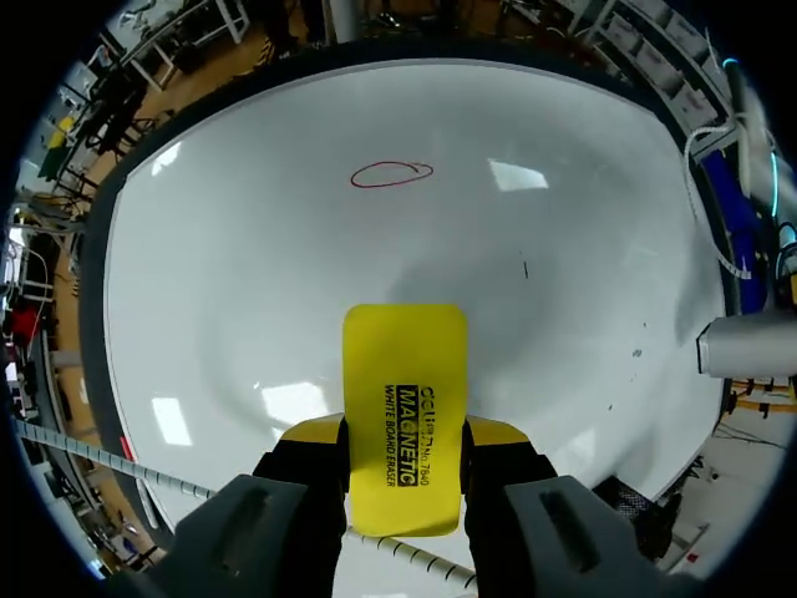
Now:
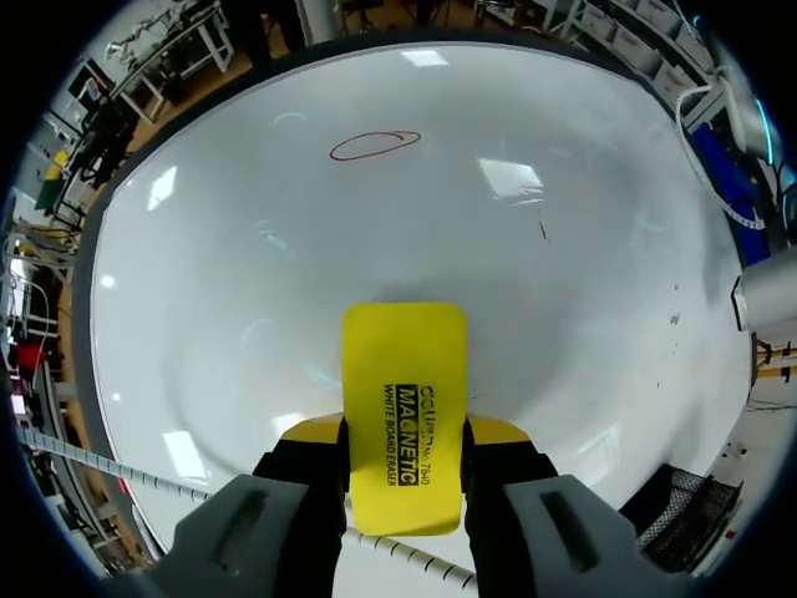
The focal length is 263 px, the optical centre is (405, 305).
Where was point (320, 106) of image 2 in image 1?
[341, 118]
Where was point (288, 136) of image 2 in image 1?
[309, 148]
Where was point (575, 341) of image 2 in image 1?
[544, 364]
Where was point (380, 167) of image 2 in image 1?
[395, 194]
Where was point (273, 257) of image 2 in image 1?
[295, 269]
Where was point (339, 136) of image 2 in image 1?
[358, 156]
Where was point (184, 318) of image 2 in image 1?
[208, 313]
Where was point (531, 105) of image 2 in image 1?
[543, 136]
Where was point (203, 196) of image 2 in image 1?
[225, 197]
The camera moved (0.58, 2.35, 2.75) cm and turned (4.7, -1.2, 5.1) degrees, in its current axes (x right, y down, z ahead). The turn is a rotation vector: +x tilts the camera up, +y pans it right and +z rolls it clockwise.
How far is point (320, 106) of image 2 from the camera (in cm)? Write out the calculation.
Same point in image 1: (341, 118)
Lens distortion: too large to triangulate
Estimated depth ≈ 15.3 cm
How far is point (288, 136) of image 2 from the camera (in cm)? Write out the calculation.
Same point in image 1: (309, 148)
Lens distortion: too large to triangulate
Estimated depth ≈ 14.9 cm
